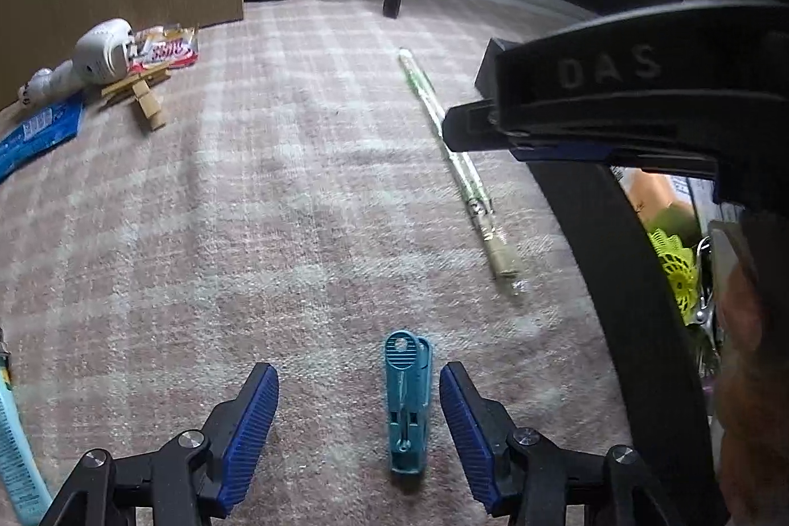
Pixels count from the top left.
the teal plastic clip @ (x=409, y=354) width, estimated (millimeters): 15
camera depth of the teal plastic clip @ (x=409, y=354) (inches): 5
